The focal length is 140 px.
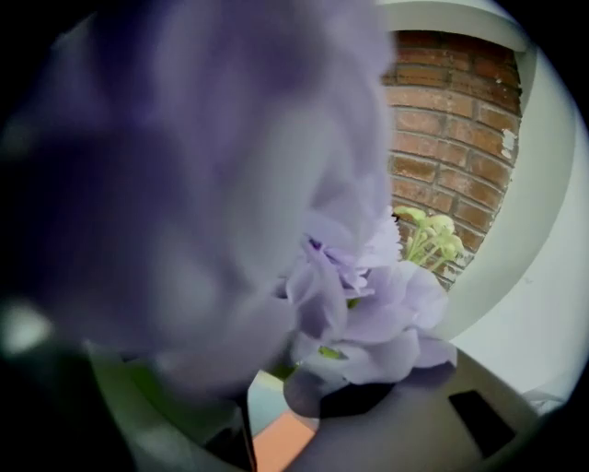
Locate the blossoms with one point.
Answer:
(367, 295)

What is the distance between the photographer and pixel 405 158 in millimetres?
264

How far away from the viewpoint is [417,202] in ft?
0.955

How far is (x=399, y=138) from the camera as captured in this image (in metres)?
0.249
